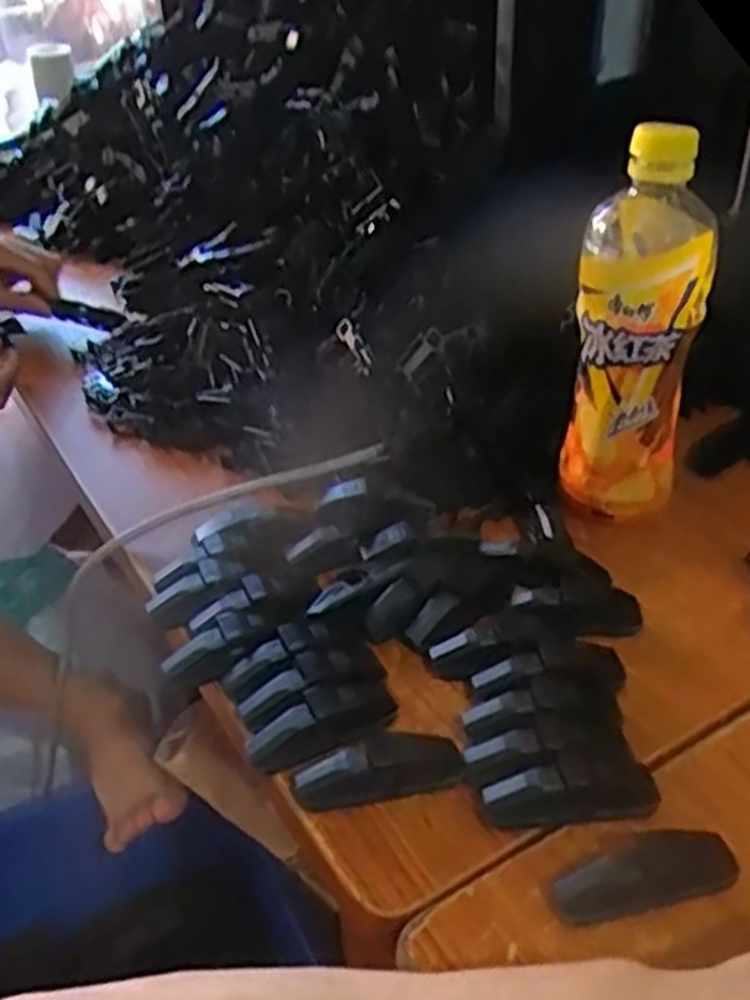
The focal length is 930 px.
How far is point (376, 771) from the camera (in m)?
0.40
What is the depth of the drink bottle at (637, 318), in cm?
51.0
